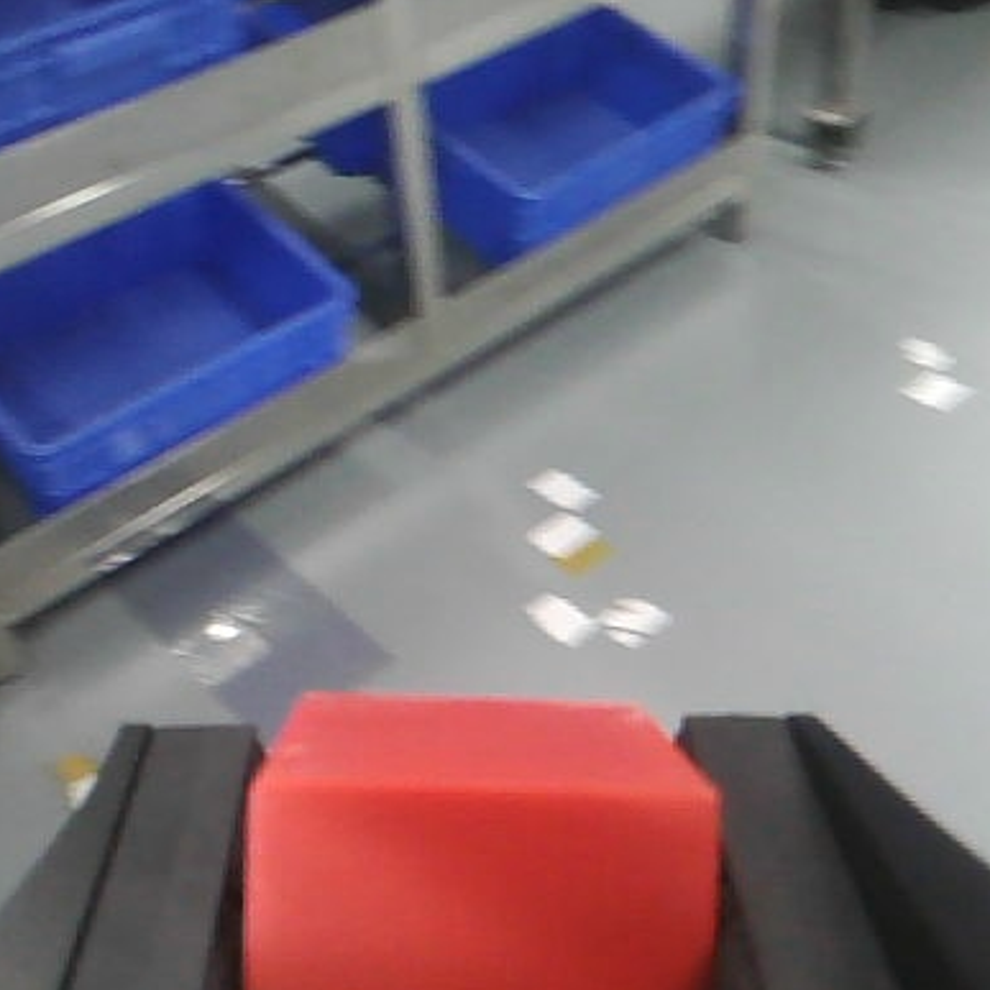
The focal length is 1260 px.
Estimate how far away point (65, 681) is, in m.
1.39
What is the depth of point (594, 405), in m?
1.71
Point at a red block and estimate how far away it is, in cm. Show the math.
Pixel: (479, 883)
Opposite edges: (246, 906), (717, 906)
Apparent size = 717 − 246 = 471 px
Actual size ≈ 3.0 cm
Depth = focal length × actual size ÷ apparent size = 1260 × 3.0 ÷ 471 = 8.0 cm
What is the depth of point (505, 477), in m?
1.62
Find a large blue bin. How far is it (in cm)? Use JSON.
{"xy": [88, 359], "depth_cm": 153.9}
